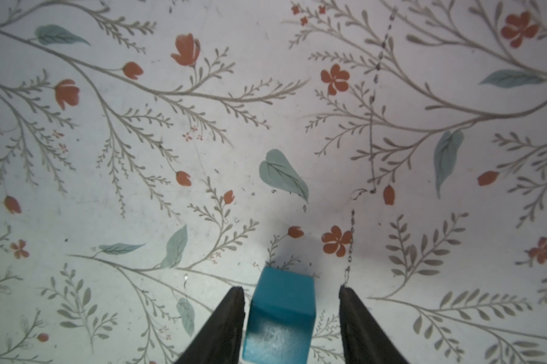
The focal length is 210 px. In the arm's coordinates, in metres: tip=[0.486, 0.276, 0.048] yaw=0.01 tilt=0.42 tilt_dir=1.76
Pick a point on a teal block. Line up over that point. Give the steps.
Teal block: pixel (281, 318)
Where the gripper would land: (289, 299)
Offset right in the picture: about -0.003 m
Offset up in the picture: about -0.005 m
Picture right, in the arm's axes = (cos(yaw), sin(yaw)) = (cos(0.01), sin(0.01)) = (1.000, 0.010)
Picture up, in the arm's axes = (-sin(yaw), cos(yaw)) = (-0.010, 1.000)
Move = offset right * picture right + offset up * picture up = -0.003 * (1.000, 0.010) + (-0.005) * (-0.010, 1.000) = (-0.003, -0.005) m
Target = tip + move = (0.486, 0.276) + (-0.003, -0.005) = (0.483, 0.271) m
Distance to move = sqrt((-0.003)^2 + (-0.005)^2) = 0.006 m
Lined up before moving (within 0.02 m)? 0.006 < 0.02, so yes
